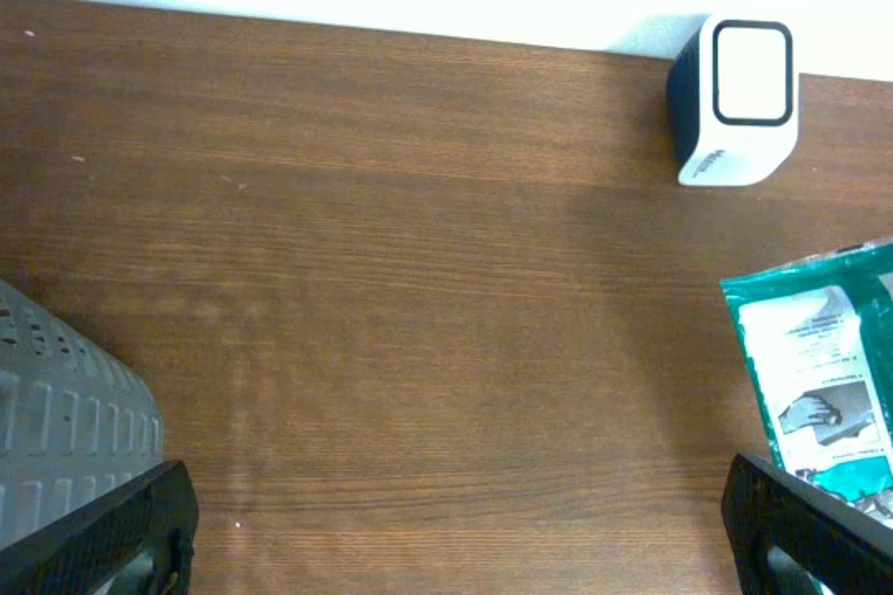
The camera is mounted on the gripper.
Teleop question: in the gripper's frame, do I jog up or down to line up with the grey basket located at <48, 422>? down
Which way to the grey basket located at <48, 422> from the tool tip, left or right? left
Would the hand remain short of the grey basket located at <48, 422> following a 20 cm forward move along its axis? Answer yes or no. no
